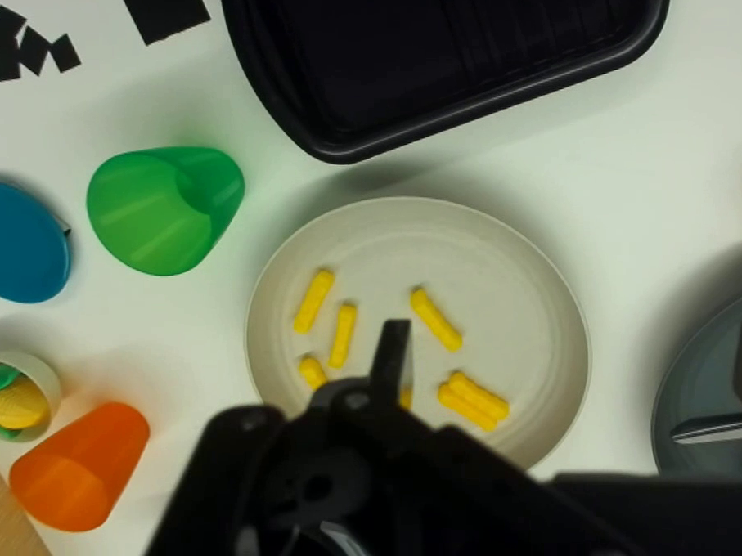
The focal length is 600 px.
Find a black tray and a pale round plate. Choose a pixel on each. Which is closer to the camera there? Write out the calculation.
Black tray: at (388, 51), depth: about 37.8 cm
Pale round plate: at (396, 244), depth: about 42.5 cm
Comparison: 37.8 < 42.5
Closer to the camera: black tray
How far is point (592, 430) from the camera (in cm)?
48.0
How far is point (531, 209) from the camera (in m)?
0.414
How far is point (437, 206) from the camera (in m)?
0.389
